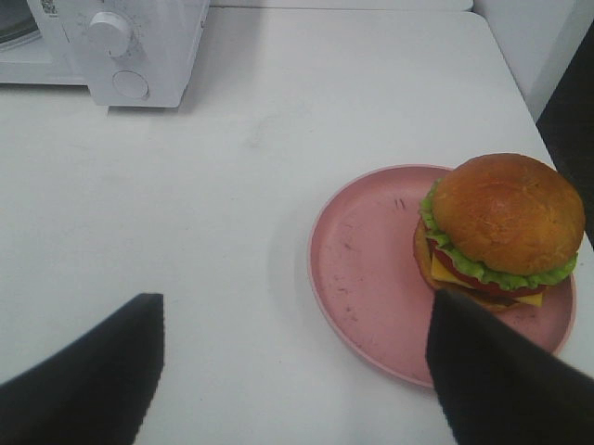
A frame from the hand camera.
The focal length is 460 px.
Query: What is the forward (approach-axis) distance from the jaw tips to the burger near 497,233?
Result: About 16.8 cm.
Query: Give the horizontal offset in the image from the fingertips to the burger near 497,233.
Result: Right: 13.1 cm.
